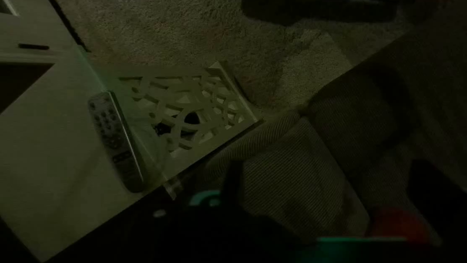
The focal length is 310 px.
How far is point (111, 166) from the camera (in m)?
0.51
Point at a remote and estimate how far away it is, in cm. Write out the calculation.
Position in the image: (105, 111)
Opposite edges: (98, 94), (138, 192)
Size in pixels = sqrt((138 - 98)^2 + (192 - 94)^2) = 106 px
Physical size ≈ 16.4 cm
Distance from the camera = focal length * physical size / size in pixels = 310 * 16.4 / 106 = 48.0 cm
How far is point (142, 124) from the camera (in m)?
0.52
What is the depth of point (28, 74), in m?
0.98
